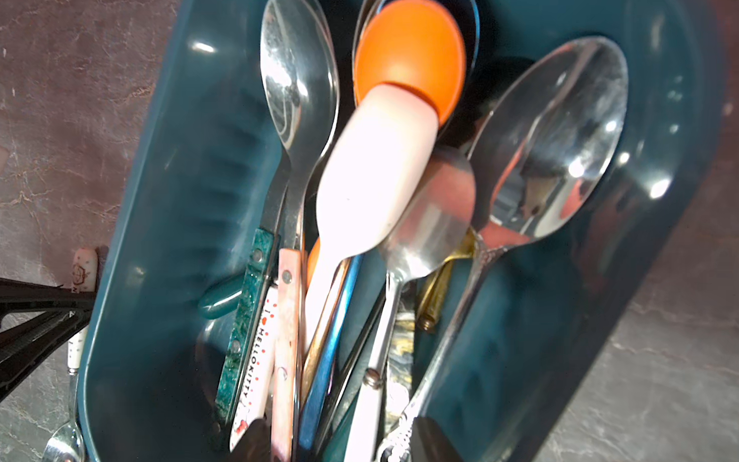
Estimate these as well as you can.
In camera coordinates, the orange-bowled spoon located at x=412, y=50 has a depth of 12.1 centimeters.
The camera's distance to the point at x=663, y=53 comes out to 9.3 centimeters.
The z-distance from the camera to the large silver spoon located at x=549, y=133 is 11.9 centimeters.
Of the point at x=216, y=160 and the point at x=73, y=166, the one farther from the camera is the point at x=73, y=166.
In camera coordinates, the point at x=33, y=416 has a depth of 24.5 centimeters.
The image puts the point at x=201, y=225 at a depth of 16.9 centimeters.
